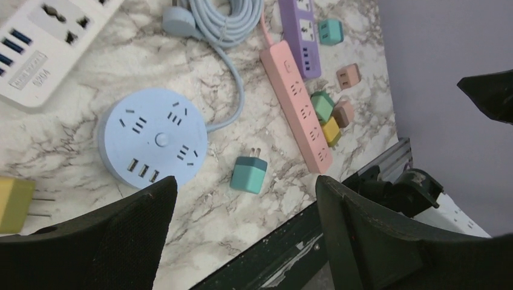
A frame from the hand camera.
Relative to the pink power strip at column 276, row 57, the gripper is on the left.
the location of the plug at column 250, row 168 relative to the pink power strip at column 276, row 57, in camera left/right, up/down, forward/back: 1.5 inches left, 6.4 inches down and 1.9 inches back
